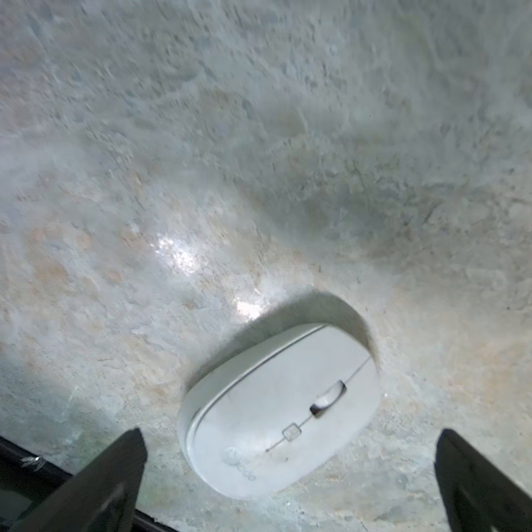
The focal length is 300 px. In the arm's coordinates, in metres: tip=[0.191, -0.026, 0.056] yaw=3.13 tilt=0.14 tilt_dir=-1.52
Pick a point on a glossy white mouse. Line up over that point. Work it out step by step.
Glossy white mouse: at (280, 407)
Where the gripper would land: (288, 384)
Gap right in the image ≈ -0.004 m
Gap up in the image ≈ -0.009 m
Image right, in the arm's axes = (cos(yaw), sin(yaw)) = (cos(3.13), sin(3.13)) = (-1.000, 0.012)
Image up, in the arm's axes = (-sin(yaw), cos(yaw)) = (-0.012, -1.000)
Move = gap right * image right + gap up * image up = -0.004 * (-1.000, 0.012) + (-0.009) * (-0.012, -1.000) = (0.004, 0.009) m
New position = tip + move = (0.191, -0.026) + (0.004, 0.009) = (0.195, -0.017) m
Length of the move = sqrt(0.004^2 + 0.009^2) = 0.010 m
Lined up to begin with (within 0.02 m)? 0.010 < 0.02, so yes
